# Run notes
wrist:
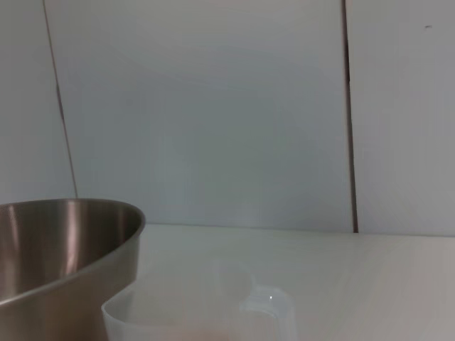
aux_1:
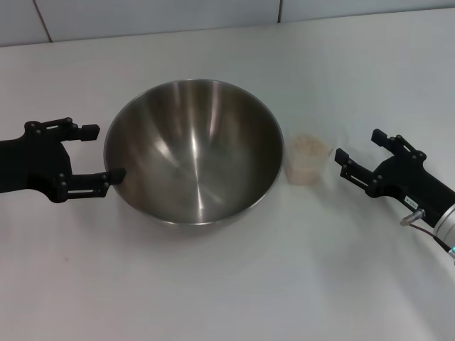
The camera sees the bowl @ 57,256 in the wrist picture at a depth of 35 centimeters.
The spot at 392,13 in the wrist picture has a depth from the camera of 41 centimeters.
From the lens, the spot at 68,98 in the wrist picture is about 60 centimeters away.
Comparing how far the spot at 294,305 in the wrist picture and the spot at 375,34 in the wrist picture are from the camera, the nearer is the spot at 294,305 in the wrist picture.
